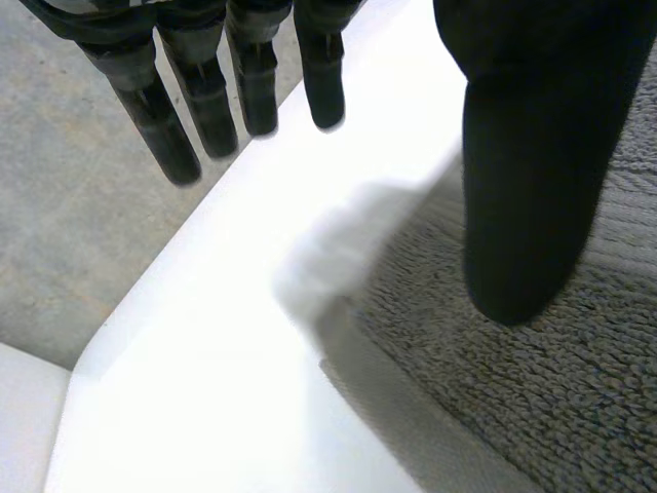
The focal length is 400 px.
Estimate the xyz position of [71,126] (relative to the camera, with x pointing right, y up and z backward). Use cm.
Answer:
(-29.7, 14.2, -46.0)

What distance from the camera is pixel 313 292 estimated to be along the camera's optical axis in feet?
0.756

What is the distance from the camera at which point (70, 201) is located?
0.481 m

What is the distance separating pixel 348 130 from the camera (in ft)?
1.084

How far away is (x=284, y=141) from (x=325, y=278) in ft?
0.815

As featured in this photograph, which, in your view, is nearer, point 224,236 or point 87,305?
point 224,236

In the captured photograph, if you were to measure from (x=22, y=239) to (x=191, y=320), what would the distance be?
0.974 feet

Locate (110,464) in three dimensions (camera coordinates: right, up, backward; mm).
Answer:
(-156, -153, -284)

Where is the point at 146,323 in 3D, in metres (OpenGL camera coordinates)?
(-0.188, -0.075, -0.411)

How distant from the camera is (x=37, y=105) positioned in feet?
1.446

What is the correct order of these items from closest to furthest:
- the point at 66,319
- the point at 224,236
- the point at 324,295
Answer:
1. the point at 324,295
2. the point at 224,236
3. the point at 66,319

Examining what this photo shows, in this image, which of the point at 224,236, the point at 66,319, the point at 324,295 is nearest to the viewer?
the point at 324,295

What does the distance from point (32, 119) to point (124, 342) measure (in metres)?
0.269

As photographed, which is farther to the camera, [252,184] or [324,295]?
[252,184]

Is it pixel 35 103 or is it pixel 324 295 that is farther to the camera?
pixel 35 103

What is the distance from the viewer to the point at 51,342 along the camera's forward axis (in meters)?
0.513

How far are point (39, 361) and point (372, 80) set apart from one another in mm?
508

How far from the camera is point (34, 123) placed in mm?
444

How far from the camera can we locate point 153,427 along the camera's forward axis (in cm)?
27.0

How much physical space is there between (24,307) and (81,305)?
61 millimetres

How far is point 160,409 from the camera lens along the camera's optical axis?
27.8cm

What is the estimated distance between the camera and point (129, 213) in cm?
51.2

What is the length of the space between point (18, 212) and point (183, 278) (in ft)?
0.758
